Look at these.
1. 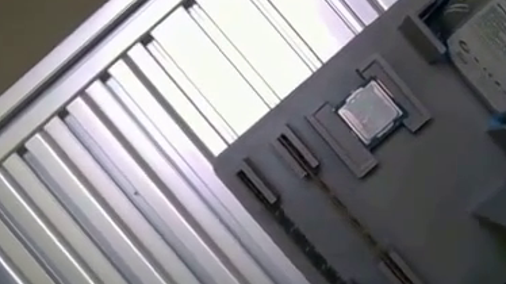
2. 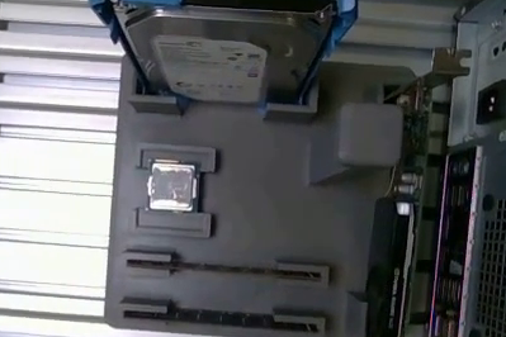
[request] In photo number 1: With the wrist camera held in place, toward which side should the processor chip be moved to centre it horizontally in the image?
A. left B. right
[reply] A
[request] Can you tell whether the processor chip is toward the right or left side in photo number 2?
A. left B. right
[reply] A
